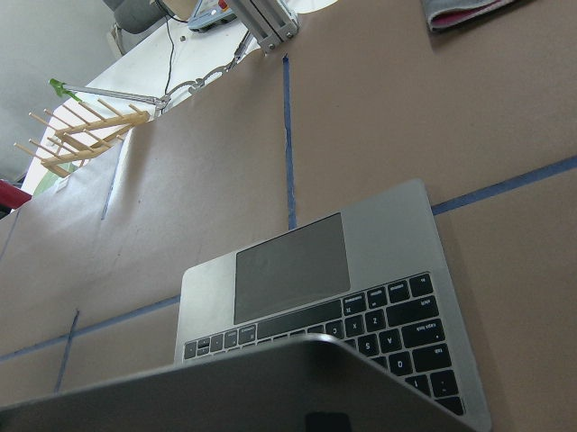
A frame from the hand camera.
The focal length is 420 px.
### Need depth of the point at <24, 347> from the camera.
Roughly 683 millimetres.

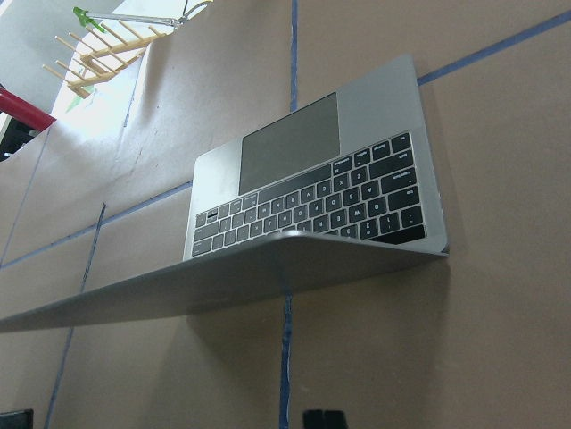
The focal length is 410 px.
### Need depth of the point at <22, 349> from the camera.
Roughly 680 millimetres.

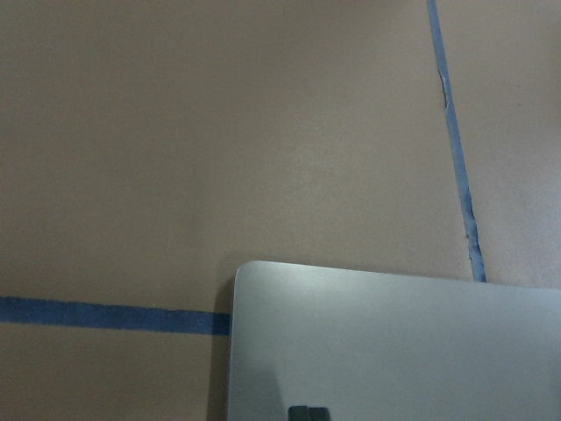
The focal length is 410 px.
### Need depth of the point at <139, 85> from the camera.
Roughly 219 millimetres.

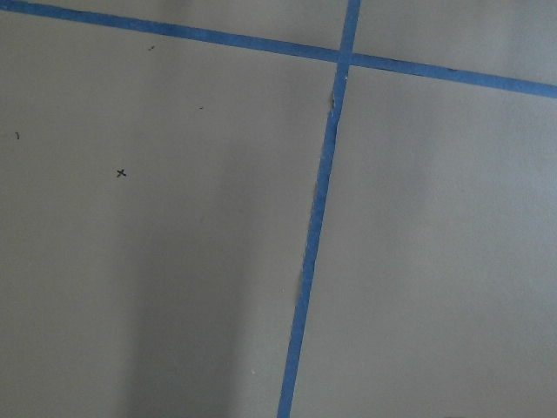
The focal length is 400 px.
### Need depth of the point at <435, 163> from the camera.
Roughly 331 millimetres.

